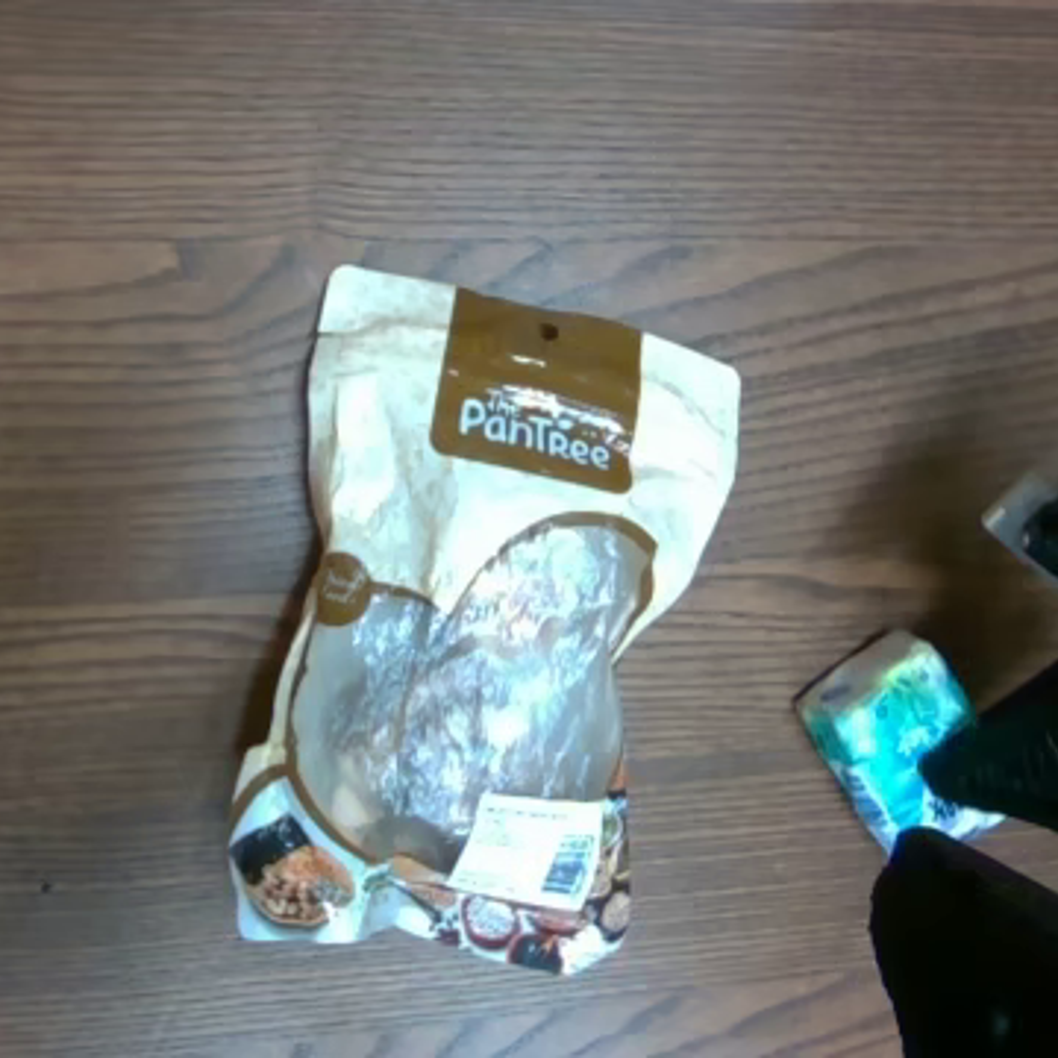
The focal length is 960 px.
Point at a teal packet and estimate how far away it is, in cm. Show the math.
Location: (886, 703)
Opposite edges: (845, 789), (972, 709)
Apparent size = √((972 - 845)² + (789 - 709)²) = 150 px
Physical size ≈ 5.5 cm
Depth = focal length × physical size / apparent size = 960 × 5.5 / 150 = 35.2 cm
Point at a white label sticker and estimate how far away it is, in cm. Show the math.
Location: (533, 850)
Opposite edges: (518, 900), (532, 801)
Apparent size = √((532 - 518)² + (900 - 801)²) = 100 px
Physical size ≈ 3.4 cm
Depth = focal length × physical size / apparent size = 960 × 3.4 / 100 = 32.6 cm
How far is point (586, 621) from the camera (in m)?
0.315
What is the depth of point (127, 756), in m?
0.329
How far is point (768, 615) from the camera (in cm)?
36.4
